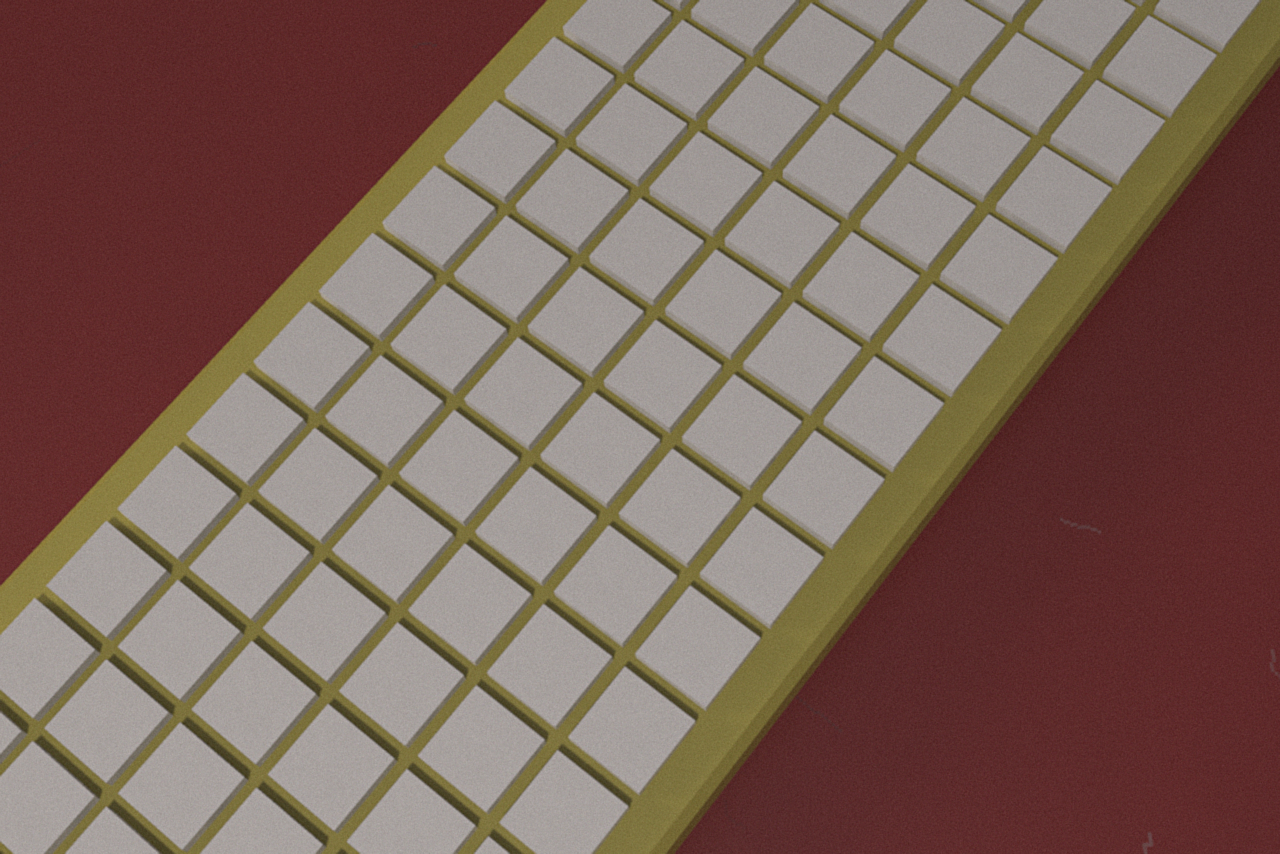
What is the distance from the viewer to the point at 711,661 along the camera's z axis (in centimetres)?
31.4

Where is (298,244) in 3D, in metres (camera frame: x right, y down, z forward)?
(-0.072, -0.038, 0.370)

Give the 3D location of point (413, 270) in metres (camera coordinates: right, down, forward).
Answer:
(-0.045, -0.031, 0.347)

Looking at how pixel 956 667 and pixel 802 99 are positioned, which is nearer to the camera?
pixel 956 667

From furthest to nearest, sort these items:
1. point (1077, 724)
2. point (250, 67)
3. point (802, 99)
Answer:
1. point (250, 67)
2. point (802, 99)
3. point (1077, 724)

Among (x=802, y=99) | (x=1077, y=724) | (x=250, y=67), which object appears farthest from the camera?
(x=250, y=67)

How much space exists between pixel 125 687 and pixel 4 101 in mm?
145

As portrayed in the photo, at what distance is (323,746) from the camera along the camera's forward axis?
0.313m

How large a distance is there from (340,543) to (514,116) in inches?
3.76

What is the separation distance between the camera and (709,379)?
33.4cm

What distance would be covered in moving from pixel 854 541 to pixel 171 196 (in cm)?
16.5

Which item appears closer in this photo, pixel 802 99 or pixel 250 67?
pixel 802 99

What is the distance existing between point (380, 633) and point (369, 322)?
6.2 centimetres

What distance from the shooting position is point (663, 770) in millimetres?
311

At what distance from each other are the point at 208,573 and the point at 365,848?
0.196 ft

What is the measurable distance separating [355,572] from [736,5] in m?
0.141

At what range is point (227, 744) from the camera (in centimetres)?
31.7

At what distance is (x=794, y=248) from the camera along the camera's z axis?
0.343 metres

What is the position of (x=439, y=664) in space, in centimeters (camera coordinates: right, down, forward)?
(-3.6, 4.3, 31.7)

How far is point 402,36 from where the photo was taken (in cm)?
38.7

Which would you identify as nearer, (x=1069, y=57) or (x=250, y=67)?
(x=1069, y=57)

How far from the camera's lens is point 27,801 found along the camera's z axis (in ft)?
1.024

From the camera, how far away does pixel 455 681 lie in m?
0.316
